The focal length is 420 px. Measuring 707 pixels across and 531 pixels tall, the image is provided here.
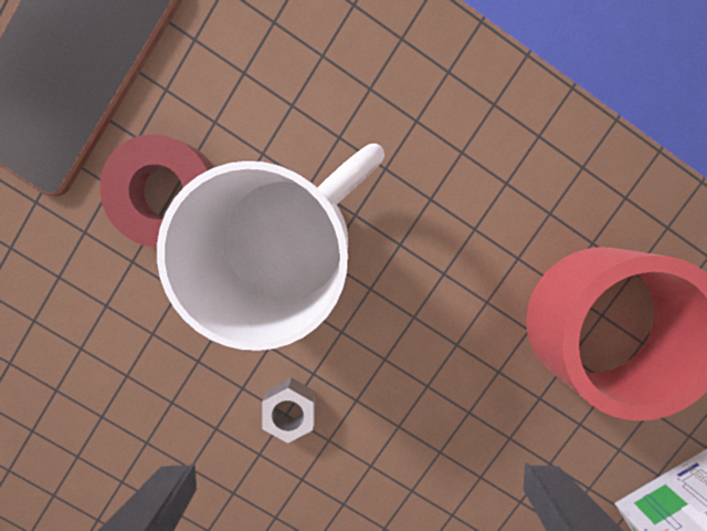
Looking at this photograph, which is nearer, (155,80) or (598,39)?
(155,80)

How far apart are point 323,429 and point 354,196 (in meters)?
0.158

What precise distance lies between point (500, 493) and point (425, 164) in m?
0.233

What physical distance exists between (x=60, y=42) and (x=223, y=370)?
219mm

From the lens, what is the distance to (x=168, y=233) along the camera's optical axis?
179 millimetres

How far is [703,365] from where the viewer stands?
0.774 ft

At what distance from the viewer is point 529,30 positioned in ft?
3.305

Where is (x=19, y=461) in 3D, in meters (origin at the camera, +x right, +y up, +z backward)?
(-0.229, -0.134, -0.288)

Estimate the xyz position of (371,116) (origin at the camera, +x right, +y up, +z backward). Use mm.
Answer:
(11, 92, -260)

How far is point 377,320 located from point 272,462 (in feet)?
0.405

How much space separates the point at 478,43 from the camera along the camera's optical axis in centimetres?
25.5

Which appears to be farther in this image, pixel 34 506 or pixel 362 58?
pixel 34 506

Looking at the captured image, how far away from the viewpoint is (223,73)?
255 millimetres

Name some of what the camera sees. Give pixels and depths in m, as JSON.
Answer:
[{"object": "mug", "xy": [259, 250], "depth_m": 0.266}, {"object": "phone", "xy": [69, 80], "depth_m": 0.247}, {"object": "nut", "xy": [284, 423], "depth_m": 0.278}]

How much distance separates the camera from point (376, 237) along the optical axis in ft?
0.885

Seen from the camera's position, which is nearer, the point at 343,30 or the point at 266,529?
the point at 343,30

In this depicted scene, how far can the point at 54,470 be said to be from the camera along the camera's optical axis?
0.949ft

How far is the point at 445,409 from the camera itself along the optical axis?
0.939ft
